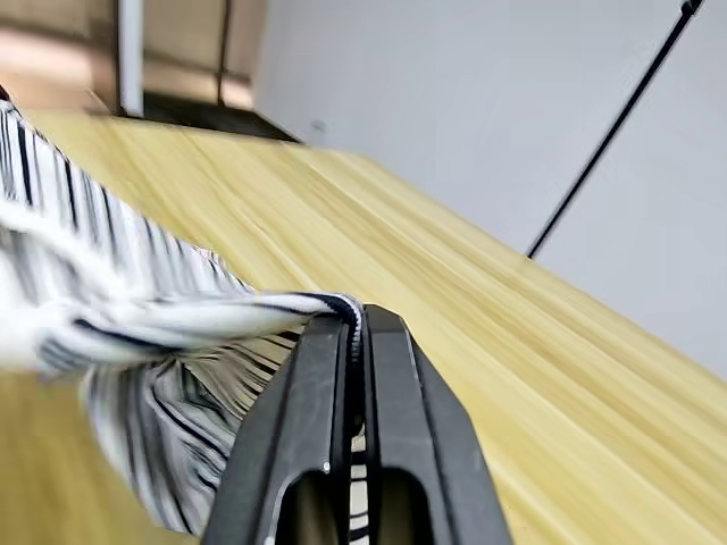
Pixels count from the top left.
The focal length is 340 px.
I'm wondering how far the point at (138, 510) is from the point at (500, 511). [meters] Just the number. 0.221
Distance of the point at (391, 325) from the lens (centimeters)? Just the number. 8.0
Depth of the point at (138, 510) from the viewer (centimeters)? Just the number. 19.0
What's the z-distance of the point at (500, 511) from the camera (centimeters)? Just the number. 4.9
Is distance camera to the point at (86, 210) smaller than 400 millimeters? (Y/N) Y
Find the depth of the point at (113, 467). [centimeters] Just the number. 20.2
